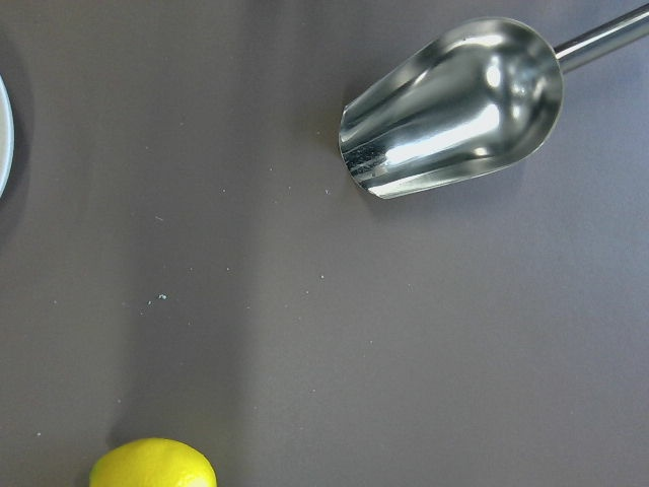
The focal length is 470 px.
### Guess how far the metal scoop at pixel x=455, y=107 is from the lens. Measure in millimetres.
Somewhere near 316mm.

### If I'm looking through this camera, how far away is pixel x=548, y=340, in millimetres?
I'd estimate 354mm.

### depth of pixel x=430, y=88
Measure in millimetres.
That's 316mm.

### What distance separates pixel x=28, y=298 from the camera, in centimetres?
Pixel x=28, y=298 sits about 34.5cm away.

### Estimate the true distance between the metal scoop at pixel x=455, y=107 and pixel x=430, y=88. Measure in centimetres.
Estimated: 2.1cm.

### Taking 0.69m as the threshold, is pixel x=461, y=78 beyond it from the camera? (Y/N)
N.

